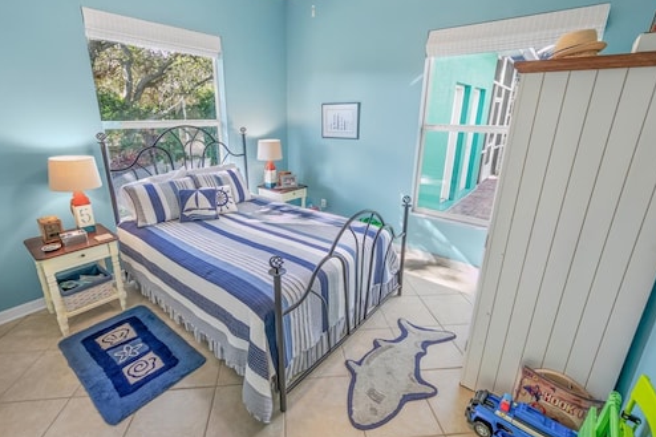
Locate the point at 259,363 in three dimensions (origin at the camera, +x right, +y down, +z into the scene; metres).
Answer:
(-0.33, 0.68, 1.51)

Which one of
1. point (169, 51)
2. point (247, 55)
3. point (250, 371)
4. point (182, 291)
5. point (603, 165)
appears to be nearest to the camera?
point (603, 165)

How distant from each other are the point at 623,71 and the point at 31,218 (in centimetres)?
350

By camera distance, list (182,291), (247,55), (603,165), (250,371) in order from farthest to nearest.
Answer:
(247,55), (182,291), (250,371), (603,165)

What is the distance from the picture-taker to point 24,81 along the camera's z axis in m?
2.03

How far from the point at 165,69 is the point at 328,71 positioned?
174 centimetres

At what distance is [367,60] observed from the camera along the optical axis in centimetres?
328

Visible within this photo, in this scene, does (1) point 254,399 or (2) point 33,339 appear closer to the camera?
(1) point 254,399

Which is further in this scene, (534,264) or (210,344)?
(210,344)

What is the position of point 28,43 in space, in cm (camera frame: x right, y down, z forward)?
(-207, -121, 199)

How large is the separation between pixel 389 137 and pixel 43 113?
2985 mm

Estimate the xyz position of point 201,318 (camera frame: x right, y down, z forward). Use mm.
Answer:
(-759, 585, 1849)

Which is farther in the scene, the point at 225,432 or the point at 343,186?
the point at 343,186

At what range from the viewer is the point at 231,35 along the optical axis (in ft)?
10.5

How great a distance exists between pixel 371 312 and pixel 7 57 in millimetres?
3100

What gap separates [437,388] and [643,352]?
944 millimetres

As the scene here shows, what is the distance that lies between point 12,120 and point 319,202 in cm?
300

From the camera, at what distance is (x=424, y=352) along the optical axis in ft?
7.13

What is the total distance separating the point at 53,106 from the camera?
2186 mm

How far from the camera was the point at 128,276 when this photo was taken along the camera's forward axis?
8.63 ft

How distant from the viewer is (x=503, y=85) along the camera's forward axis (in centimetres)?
306

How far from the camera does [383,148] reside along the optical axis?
3.42 m

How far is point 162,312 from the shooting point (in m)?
2.39
